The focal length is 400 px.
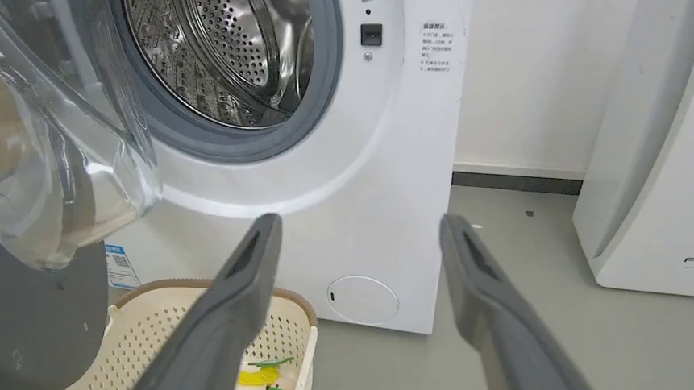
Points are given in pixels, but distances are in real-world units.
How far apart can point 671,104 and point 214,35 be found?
81.3 cm

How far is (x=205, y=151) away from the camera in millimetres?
550

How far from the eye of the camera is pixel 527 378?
0.065 metres

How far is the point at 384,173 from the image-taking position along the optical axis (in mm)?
482

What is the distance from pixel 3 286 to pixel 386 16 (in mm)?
375

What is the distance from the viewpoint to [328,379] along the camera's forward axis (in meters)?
0.605

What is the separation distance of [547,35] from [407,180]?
22.26 inches

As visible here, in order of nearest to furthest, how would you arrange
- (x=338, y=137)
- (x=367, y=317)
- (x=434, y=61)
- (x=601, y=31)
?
1. (x=434, y=61)
2. (x=338, y=137)
3. (x=367, y=317)
4. (x=601, y=31)

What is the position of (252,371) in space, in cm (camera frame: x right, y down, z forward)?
(-12.6, 23.5, 52.4)

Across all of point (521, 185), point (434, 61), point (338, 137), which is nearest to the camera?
point (434, 61)

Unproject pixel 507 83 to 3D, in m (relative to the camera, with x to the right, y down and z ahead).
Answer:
(0.356, -0.248, 0.878)

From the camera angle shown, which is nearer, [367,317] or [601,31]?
[367,317]

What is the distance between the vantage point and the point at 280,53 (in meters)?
0.836

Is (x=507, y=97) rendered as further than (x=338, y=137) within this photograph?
Yes

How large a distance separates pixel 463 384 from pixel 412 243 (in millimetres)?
245

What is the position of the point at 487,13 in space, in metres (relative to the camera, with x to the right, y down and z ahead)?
(0.288, -0.374, 0.813)

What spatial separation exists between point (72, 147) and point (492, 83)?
0.828 m

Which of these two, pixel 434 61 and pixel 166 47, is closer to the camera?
pixel 434 61

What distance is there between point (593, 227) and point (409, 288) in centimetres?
42.3

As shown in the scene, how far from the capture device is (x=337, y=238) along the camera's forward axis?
55.7cm

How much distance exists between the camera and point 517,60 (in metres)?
0.849

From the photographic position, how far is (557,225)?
896mm

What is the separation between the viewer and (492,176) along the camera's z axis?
3.286 ft
